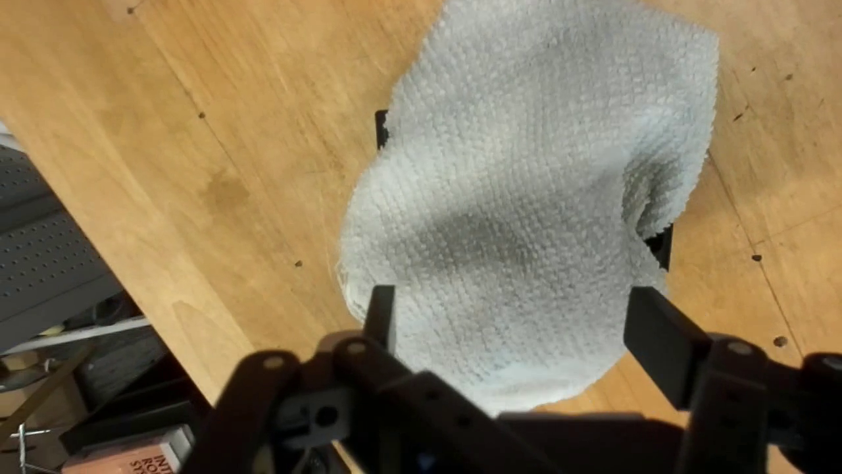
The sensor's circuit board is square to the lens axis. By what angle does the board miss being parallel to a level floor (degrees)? 17 degrees.
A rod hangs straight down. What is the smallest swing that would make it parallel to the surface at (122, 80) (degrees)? 90 degrees.
